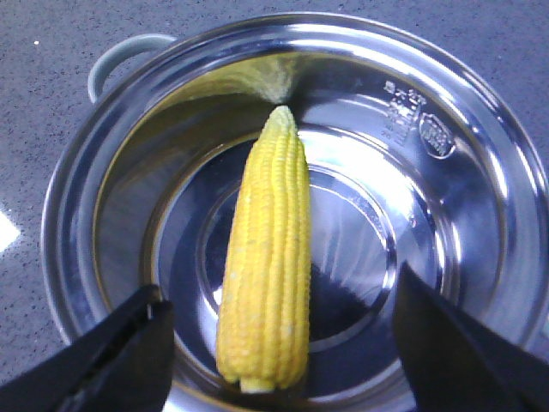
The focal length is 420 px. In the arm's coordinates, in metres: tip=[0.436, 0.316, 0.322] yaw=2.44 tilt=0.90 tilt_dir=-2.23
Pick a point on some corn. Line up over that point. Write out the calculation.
Corn: pixel (262, 349)
Going straight down, the gripper lands at: (292, 370)
Gap right in the image: about -0.014 m
Gap up in the image: about 0.008 m
Image right, in the arm's axes = (cos(yaw), sin(yaw)) = (cos(2.44), sin(2.44)) = (-0.764, 0.645)
Image up, in the arm's axes = (-sin(yaw), cos(yaw)) = (-0.645, -0.764)
Move = gap right * image right + gap up * image up = -0.014 * (-0.764, 0.645) + 0.008 * (-0.645, -0.764) = (0.006, -0.015) m
Goal = tip + move = (0.436, 0.316) + (0.006, -0.015) = (0.442, 0.301) m
Length of the move = sqrt(0.006^2 + (-0.015)^2) = 0.016 m
Lined up before moving (within 0.02 m)? 0.016 < 0.02, so yes
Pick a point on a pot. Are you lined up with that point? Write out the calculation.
Pot: pixel (427, 178)
Going straight down, the gripper lands at: (292, 370)
Gap right in the image: about 0.087 m
Gap up in the image: about 0.110 m
Image right, in the arm's axes = (cos(yaw), sin(yaw)) = (cos(2.44), sin(2.44)) = (-0.764, 0.645)
Image up, in the arm's axes = (-sin(yaw), cos(yaw)) = (-0.645, -0.764)
Move = gap right * image right + gap up * image up = 0.087 * (-0.764, 0.645) + 0.110 * (-0.645, -0.764) = (-0.137, -0.028) m
Goal = tip + move = (0.436, 0.316) + (-0.137, -0.028) = (0.299, 0.288) m
Length of the move = sqrt((-0.137)^2 + (-0.028)^2) = 0.140 m
Lined up (within 0.02 m)? 0.140 >= 0.02, so no
